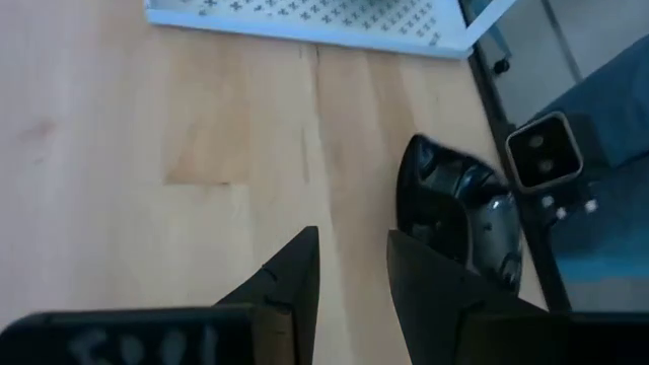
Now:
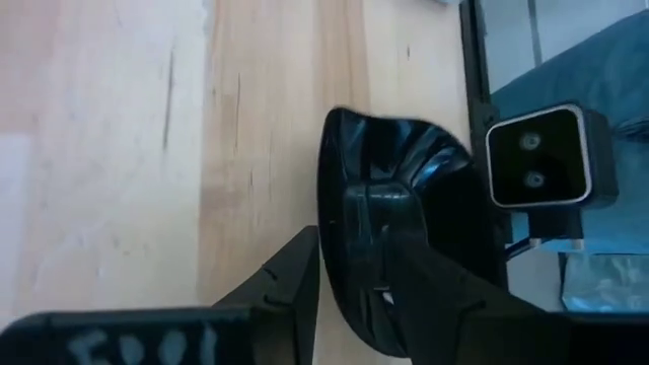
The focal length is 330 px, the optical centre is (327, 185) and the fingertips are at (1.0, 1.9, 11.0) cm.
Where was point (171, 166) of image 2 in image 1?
[313, 191]
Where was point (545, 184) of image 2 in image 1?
[553, 167]
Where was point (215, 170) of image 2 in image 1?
[336, 190]
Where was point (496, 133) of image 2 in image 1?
[512, 139]
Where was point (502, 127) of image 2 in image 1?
[515, 135]
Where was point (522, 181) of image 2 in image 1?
[538, 169]
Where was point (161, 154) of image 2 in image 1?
[305, 185]
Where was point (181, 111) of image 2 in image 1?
[311, 158]
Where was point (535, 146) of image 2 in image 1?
[541, 143]
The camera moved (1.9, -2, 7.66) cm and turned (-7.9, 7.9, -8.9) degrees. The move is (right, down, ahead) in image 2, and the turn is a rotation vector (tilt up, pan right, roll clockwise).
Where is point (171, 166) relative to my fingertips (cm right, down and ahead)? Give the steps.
Same point in image 1: (313, 191)
Lens distortion: small
With the camera's turn undone = (313, 191) rotated by (7.9, -7.9, 8.9) degrees = (269, 139)
Disparity in x = 269 − 171 = 98 px
Pixels from centre = 269 − 327 = -58 px
Depth = (focal length × move right − pixels from centre × move ahead) ÷ disparity = (330 × 1.9 − (-58) × 7.66) ÷ 98 = (627 − (-444.28)) ÷ 98 = 1071.28 ÷ 98 = 10.9 cm
Right of the camera = (x − centre x) × depth ÷ focal length = (171 − 327) × 10.9 ÷ 330 = -5.2 cm
Down from the camera = (y − centre y) × depth ÷ focal length = (166 − 185) × 10.9 ÷ 330 = -0.6 cm
From the fingertips = (right, down, depth) − fingertips = (-5.2, -0.6, 10.9) − (1.0, 1.9, 11.0) = (-6.2, -2.5, -0.1) cm
Between the fingers? no
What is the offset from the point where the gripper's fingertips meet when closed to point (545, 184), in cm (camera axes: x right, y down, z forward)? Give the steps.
Same point in image 1: (553, 167)
Lens distortion: small
With the camera's turn undone = (553, 167) rotated by (7.9, -7.9, 8.9) degrees = (497, 154)
Disparity in x = 497 − 545 = -48 px
Pixels from centre = 497 − 327 = 170 px
Depth = (focal length × move right − pixels from centre × move ahead) ÷ disparity = (330 × 1.9 − 170 × 7.66) ÷ (-48) = (627 − 1302.2) ÷ (-48) = -675.2 ÷ (-48) = 14.1 cm
Right of the camera ≈ 9.5 cm
Down from the camera ≈ -0.1 cm
From the fingertips = (right, down, depth) − fingertips = (9.5, -0.1, 14.1) − (1.0, 1.9, 11.0) = (8.5, -2.0, 3.1) cm
Between the fingers? no
